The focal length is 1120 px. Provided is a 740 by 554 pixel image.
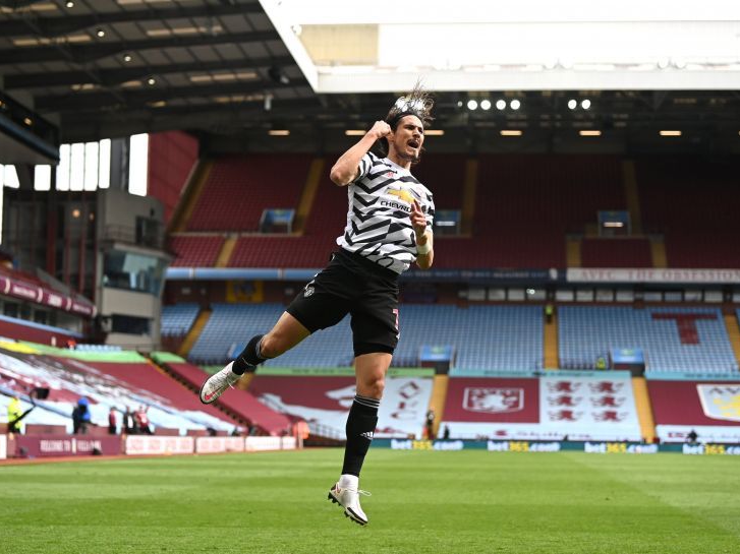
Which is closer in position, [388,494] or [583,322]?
[388,494]

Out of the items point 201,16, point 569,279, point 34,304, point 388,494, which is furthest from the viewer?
point 569,279

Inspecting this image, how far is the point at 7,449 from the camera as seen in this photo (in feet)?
74.8

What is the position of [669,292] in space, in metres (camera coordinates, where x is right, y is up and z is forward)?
(15.38, -0.78, 57.68)

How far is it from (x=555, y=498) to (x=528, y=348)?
41.4 meters

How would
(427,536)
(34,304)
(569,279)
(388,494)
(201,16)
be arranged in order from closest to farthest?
(427,536) → (388,494) → (201,16) → (34,304) → (569,279)

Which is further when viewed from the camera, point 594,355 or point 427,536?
point 594,355

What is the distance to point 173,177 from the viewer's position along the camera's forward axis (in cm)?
6046

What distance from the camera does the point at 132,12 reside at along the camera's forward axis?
37.3 metres

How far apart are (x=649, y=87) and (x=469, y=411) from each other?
16102 millimetres

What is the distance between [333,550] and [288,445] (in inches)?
1448

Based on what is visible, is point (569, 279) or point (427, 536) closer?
point (427, 536)

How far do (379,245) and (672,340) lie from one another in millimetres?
49655

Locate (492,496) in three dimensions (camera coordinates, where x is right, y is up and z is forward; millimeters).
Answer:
(1541, -2774, 14131)

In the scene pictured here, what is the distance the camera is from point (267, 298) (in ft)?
197

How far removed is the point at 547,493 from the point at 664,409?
36382 millimetres

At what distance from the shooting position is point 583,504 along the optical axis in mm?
12564

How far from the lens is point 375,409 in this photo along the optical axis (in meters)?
7.28

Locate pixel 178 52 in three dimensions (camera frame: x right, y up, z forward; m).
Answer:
(-7.27, 8.54, 42.38)

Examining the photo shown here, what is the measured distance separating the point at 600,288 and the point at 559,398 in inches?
387

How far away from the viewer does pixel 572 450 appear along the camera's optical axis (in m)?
45.0

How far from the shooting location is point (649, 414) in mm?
49323

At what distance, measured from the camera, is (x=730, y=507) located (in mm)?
11856
